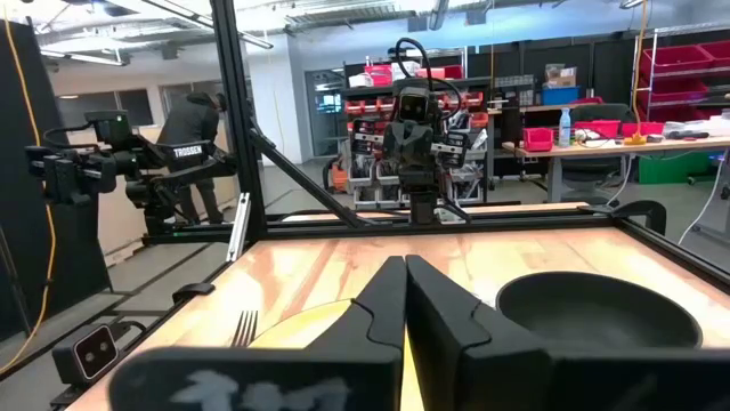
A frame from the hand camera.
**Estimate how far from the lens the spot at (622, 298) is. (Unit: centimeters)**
35.5 cm

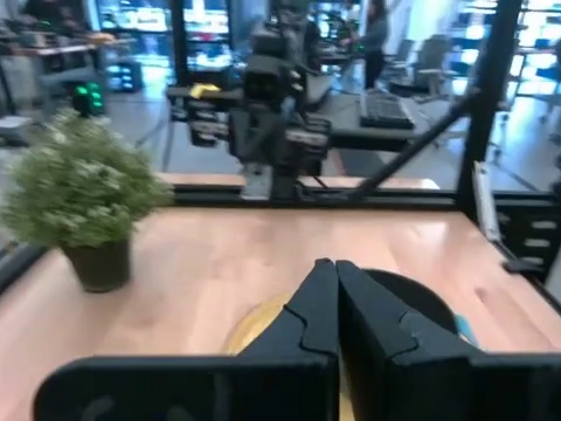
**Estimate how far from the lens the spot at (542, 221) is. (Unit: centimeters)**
74.7 cm

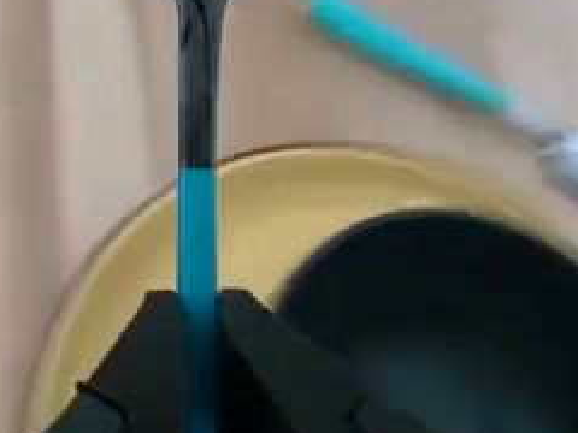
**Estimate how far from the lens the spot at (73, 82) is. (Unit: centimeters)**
34.7 cm

